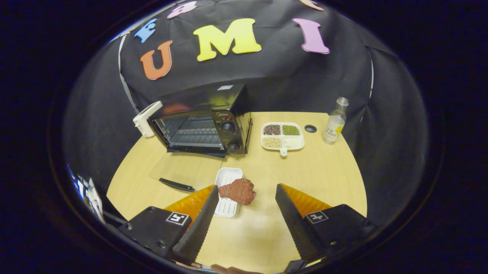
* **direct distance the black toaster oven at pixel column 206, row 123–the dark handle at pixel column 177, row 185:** 0.307 meters
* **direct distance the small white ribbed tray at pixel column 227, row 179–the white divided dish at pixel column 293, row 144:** 0.245 meters
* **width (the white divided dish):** 0.152 meters
